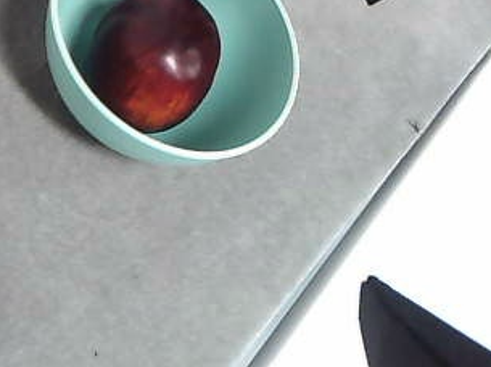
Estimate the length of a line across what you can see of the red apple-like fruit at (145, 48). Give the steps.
Actual span ≈ 5.7 cm
Endpoints: (105, 16), (204, 95)
Apparent span = sqrt((204 - 105)^2 + (95 - 16)^2) = 127 px
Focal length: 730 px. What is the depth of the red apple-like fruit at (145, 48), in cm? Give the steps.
Depth = focal length * actual span / apparent span = 730 * 5.7 / 127 = 32.8 cm
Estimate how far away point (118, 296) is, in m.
0.320
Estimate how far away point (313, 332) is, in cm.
35.4
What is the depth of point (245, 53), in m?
0.363
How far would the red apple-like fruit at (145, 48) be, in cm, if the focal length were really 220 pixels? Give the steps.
Depth = focal length * actual span / apparent span = 220 * 5.7 / 127 = 9.9 cm
